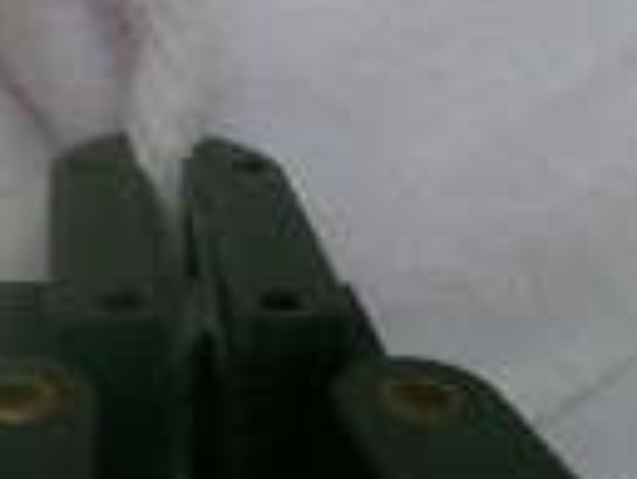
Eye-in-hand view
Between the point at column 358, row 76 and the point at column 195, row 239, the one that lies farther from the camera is the point at column 358, row 76.
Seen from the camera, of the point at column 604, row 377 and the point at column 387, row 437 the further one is the point at column 604, row 377.
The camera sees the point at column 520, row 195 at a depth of 5.7 inches.
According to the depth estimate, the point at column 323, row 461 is 3.0 inches from the camera.
